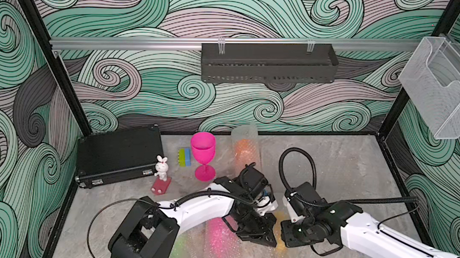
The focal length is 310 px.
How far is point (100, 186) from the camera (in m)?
1.062
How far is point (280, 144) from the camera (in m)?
1.208
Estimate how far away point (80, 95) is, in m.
1.150
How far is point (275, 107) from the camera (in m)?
1.198
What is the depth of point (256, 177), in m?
0.759
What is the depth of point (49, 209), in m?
1.007
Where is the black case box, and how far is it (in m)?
(135, 152), 1.160 m
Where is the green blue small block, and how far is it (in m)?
(183, 156), 1.164 m
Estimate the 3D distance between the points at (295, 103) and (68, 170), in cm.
87.9
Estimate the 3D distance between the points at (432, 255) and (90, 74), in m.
1.080
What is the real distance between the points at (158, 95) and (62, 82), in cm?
32.3
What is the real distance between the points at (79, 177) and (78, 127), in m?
0.284
